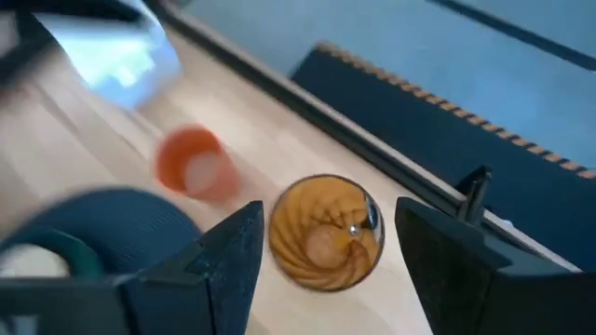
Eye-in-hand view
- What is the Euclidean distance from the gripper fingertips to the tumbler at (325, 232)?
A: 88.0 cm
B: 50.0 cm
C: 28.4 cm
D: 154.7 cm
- C
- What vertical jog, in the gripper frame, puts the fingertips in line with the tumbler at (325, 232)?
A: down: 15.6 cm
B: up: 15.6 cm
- A
